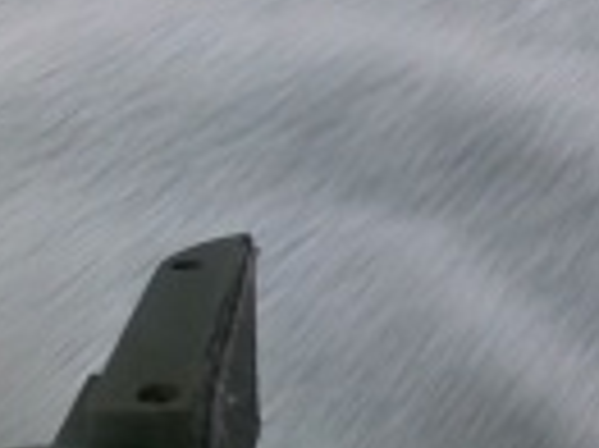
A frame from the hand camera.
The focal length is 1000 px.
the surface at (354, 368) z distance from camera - 15.2 centimetres.
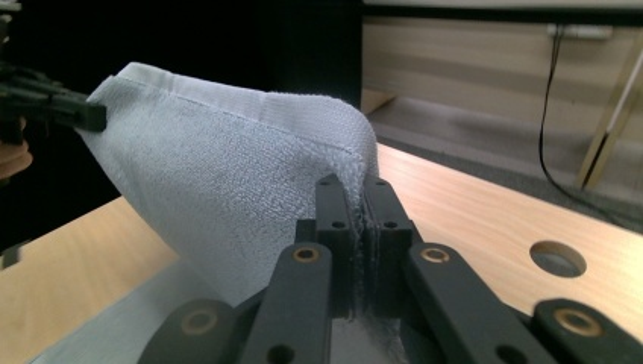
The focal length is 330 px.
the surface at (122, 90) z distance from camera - 26.9 centimetres.
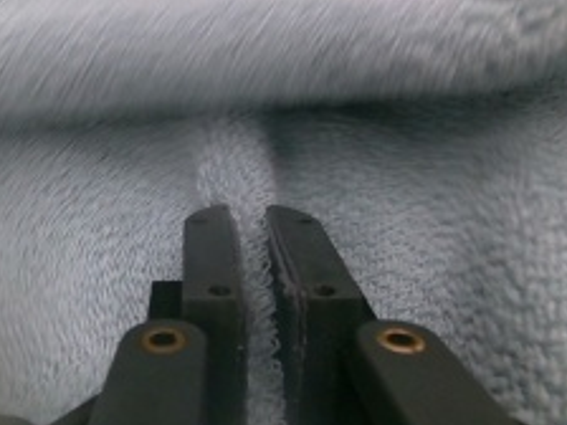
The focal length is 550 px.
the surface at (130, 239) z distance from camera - 11.3 centimetres.
